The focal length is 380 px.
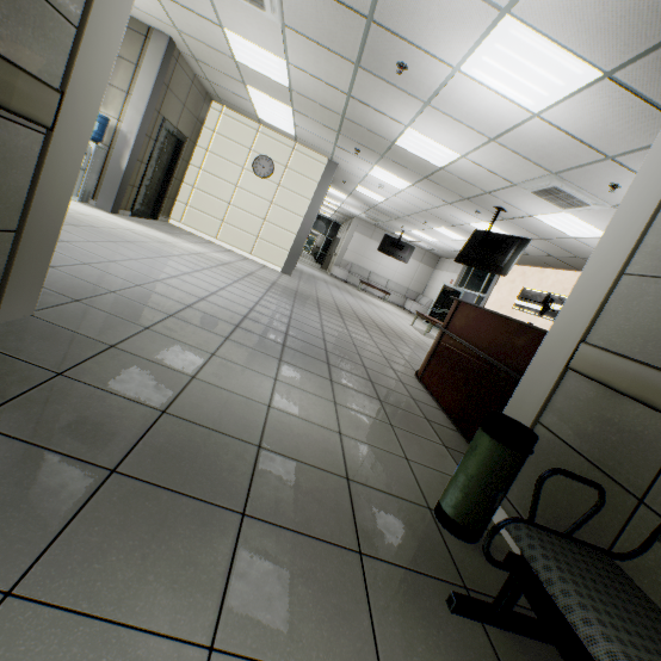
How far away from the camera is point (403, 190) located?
32.2 feet

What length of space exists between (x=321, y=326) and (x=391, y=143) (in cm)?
375

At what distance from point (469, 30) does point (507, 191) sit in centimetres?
378

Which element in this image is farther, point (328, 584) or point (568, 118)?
point (568, 118)

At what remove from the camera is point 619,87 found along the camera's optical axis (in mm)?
3114

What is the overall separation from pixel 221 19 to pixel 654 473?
21.9 ft

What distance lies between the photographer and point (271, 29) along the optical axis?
15.8 feet

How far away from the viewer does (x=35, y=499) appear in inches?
46.7

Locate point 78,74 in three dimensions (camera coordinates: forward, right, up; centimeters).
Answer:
(180, -118, 120)

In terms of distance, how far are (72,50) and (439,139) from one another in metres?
5.16

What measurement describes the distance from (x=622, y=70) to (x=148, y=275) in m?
4.72

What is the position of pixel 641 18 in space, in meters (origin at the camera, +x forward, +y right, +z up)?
(2.45, 2.06, 2.07)

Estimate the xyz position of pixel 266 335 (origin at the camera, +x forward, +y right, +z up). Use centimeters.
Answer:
(398, -66, -5)

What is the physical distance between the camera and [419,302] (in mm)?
19627

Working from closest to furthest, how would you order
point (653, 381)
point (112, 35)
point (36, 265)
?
point (653, 381) → point (112, 35) → point (36, 265)

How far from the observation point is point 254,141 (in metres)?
9.96

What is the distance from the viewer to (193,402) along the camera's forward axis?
2.11 meters

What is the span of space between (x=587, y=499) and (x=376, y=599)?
116 cm

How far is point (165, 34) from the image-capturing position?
21.8 feet

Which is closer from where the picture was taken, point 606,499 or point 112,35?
point 606,499

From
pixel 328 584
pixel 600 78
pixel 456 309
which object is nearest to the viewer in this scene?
pixel 328 584

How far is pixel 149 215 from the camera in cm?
928
